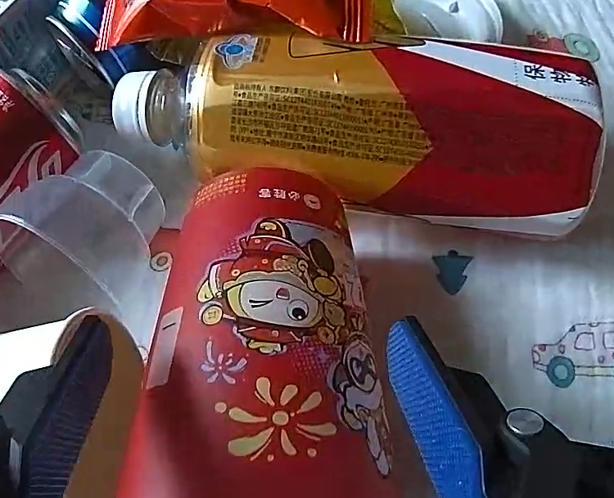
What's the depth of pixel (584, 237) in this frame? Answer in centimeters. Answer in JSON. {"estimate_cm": 19.6}
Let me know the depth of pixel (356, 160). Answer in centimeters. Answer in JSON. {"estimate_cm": 15.8}
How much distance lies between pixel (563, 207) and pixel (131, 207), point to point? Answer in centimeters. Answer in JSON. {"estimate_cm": 14.9}
